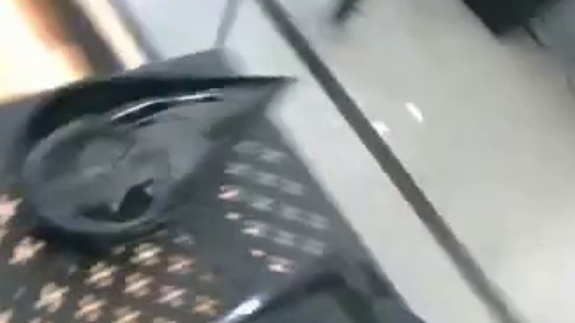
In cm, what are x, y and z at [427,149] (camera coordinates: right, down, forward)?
(41.6, -3.3, 169.9)

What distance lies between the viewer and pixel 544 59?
2.22 metres

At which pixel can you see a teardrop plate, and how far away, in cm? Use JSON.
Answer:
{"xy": [136, 143], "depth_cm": 18.1}

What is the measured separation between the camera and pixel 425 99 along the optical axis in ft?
5.96

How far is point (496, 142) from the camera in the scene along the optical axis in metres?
1.84

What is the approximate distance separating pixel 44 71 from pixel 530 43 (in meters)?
2.20

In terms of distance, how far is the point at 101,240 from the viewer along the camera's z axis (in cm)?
17.4

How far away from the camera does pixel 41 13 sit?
40.0 cm

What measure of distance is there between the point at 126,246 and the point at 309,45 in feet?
5.33

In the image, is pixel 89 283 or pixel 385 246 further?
pixel 385 246

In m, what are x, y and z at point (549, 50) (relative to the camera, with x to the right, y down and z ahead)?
(1.033, -0.433, 2.279)

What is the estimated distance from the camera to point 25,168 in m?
0.16

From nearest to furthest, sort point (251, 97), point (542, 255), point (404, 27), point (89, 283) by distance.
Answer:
1. point (89, 283)
2. point (251, 97)
3. point (542, 255)
4. point (404, 27)

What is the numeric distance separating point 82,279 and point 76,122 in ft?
0.15

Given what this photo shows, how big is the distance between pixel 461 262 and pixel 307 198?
1.39 meters

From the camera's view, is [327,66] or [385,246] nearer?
[385,246]

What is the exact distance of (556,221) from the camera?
1.75 metres

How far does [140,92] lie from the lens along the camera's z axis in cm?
18.5
